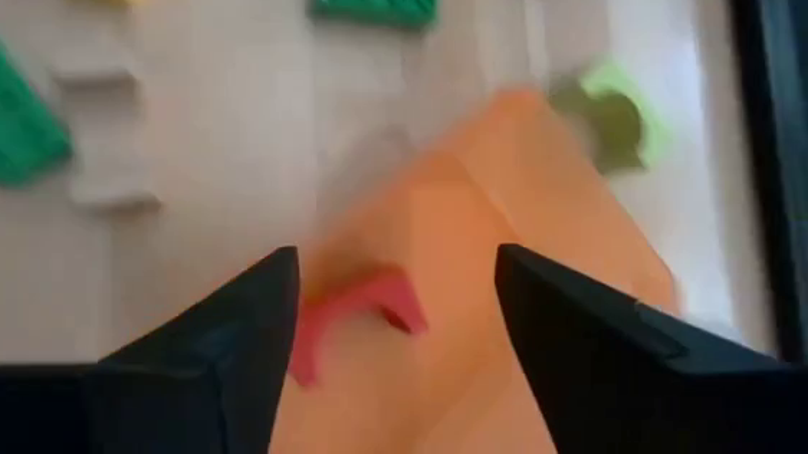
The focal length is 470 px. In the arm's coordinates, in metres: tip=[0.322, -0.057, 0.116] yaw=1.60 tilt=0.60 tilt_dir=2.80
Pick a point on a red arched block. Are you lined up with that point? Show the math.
Red arched block: at (387, 290)
Spot straight below the gripper: (314, 279)
Offset right in the picture ≈ 0.027 m
Offset up in the picture ≈ -0.005 m
Picture right, in the arm's axes = (cos(yaw), sin(yaw)) = (cos(1.60), sin(1.60)) = (-0.029, 1.000)
Picture up, in the arm's axes = (-sin(yaw), cos(yaw)) = (-1.000, -0.029)
Move = offset right * picture right + offset up * picture up = 0.027 * (-0.029, 1.000) + (-0.005) * (-1.000, -0.029) = (0.004, 0.027) m
New position = tip + move = (0.322, -0.057) + (0.004, 0.027) = (0.326, -0.030) m
Length of the move = sqrt(0.004^2 + 0.027^2) = 0.027 m
Lined up (within 0.02 m)? 0.027 >= 0.02, so no
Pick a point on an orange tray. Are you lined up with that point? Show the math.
Orange tray: at (539, 196)
Spot straight below the gripper: (314, 279)
Offset right in the picture ≈ 0.108 m
Offset up in the picture ≈ 0.041 m
Picture right, in the arm's axes = (cos(yaw), sin(yaw)) = (cos(1.60), sin(1.60)) = (-0.029, 1.000)
Picture up, in the arm's axes = (-sin(yaw), cos(yaw)) = (-1.000, -0.029)
Move = offset right * picture right + offset up * picture up = 0.108 * (-0.029, 1.000) + 0.041 * (-1.000, -0.029) = (-0.044, 0.107) m
New position = tip + move = (0.322, -0.057) + (-0.044, 0.107) = (0.278, 0.050) m
Length of the move = sqrt((-0.044)^2 + 0.107^2) = 0.116 m
Lined up (within 0.02 m)? 0.116 >= 0.02, so no
